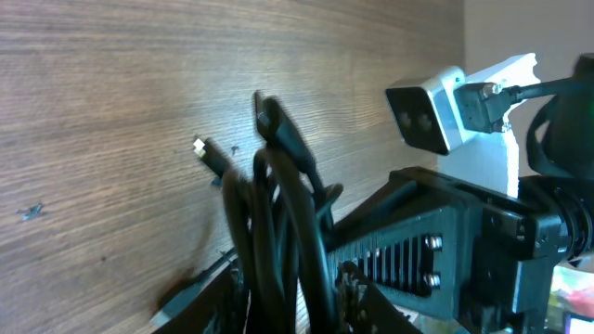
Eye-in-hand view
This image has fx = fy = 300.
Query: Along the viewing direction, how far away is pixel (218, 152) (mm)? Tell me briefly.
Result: The range from the camera to pixel (218, 152) is 249 mm.
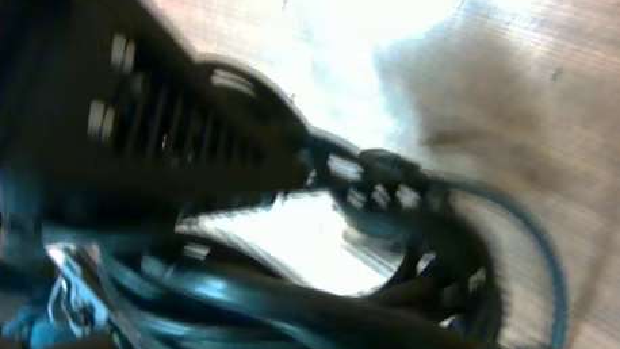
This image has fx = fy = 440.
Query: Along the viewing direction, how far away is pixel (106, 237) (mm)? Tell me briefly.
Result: The range from the camera to pixel (106, 237) is 111 mm.
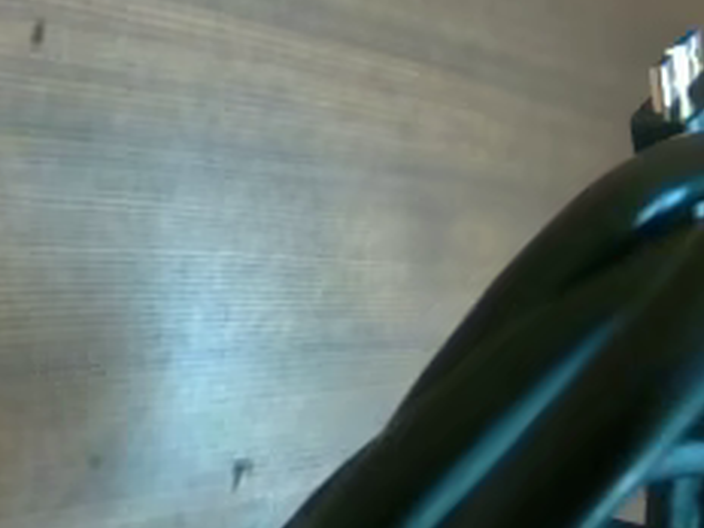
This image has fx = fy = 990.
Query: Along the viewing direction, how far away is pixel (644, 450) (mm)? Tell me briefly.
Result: The range from the camera to pixel (644, 450) is 73 mm.
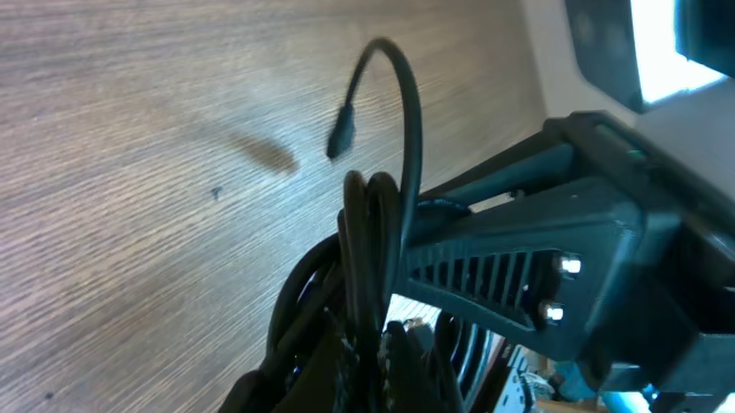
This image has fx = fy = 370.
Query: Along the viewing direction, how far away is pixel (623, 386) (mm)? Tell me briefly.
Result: The range from the camera to pixel (623, 386) is 116 mm.
